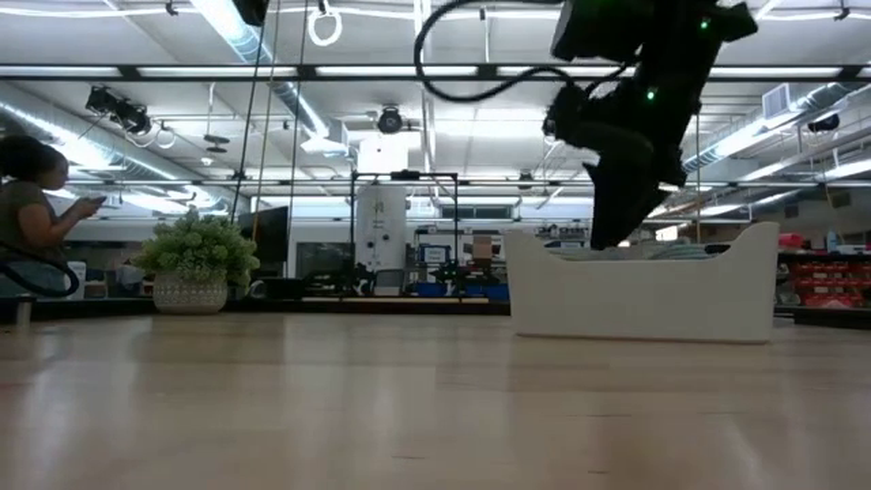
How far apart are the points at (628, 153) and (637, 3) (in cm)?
12.7
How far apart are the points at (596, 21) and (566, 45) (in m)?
0.03
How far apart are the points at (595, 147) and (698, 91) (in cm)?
11.6
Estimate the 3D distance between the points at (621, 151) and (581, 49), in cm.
11.4
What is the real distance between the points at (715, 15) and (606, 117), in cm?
10.3
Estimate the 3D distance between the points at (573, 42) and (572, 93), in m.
0.04
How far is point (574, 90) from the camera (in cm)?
38.3
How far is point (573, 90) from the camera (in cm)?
38.4
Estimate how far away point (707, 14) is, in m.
0.34
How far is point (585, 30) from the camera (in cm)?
35.1
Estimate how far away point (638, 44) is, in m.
0.36
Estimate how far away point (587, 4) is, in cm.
34.0
